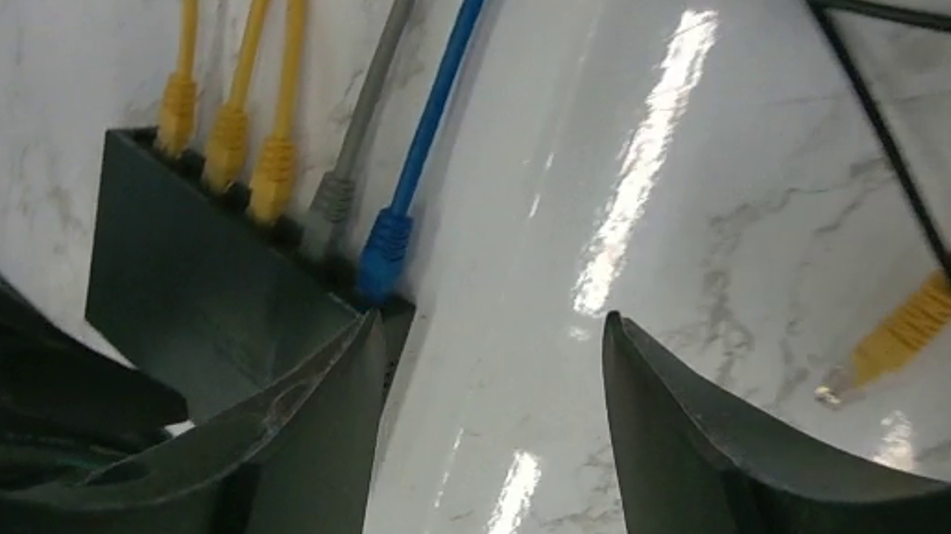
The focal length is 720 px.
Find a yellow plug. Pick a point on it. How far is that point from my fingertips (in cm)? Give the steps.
Where the fingertips would meet: pixel (491, 335), depth ≈ 14.9 cm
Yellow plug: pixel (231, 130), depth ≈ 27.6 cm
Forward = object depth − fingertip depth = 27.6 − 14.9 = 12.7 cm
Right of the fingertips ≈ -10.1 cm
Down from the fingertips ≈ -6.1 cm
Distance = √(forward² + right² + down²) = √(12.7² + (-10.1)² + (-6.1)²) = 17.3 cm
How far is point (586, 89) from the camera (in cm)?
20.9
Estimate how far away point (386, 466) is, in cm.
28.4
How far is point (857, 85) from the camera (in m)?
0.170
